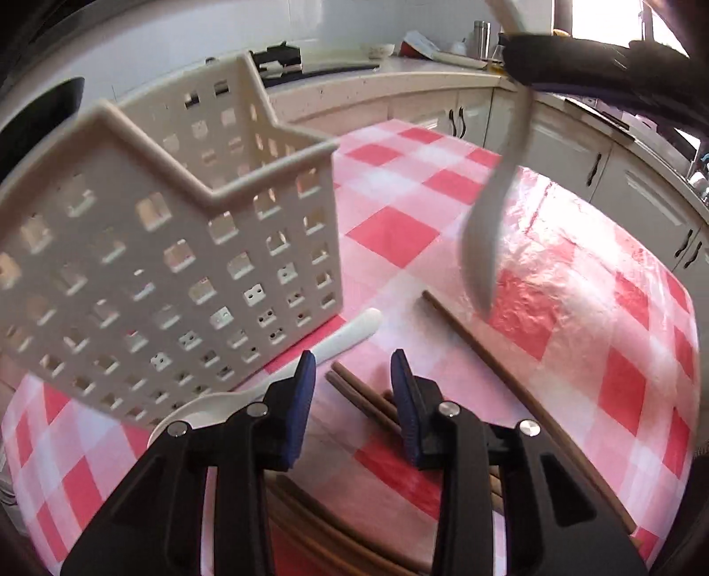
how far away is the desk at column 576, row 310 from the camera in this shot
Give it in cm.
About 16.0 centimeters from the camera.
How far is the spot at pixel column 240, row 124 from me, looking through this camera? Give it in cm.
11.8 centimeters or so.
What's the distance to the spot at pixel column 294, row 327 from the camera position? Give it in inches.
5.8 inches or so.
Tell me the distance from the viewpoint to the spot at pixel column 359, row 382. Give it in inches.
The depth is 5.5 inches.
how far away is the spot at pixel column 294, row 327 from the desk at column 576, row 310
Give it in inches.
Best guess: 8.1 inches.
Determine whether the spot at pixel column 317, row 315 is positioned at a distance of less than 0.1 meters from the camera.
No
